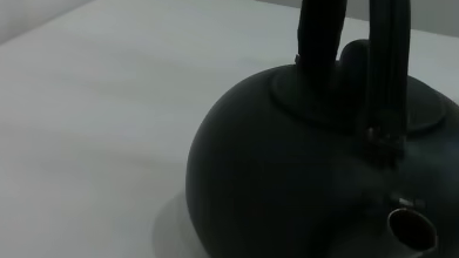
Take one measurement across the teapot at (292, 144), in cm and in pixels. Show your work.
Physical span ≈ 10.9 cm
Edge pixels: (186, 186), (432, 89)
Span in the image = √((432 − 186)² + (186 − 89)²) = 264 px
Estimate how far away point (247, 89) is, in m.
0.301
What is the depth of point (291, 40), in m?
0.625
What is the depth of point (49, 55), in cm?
54.7
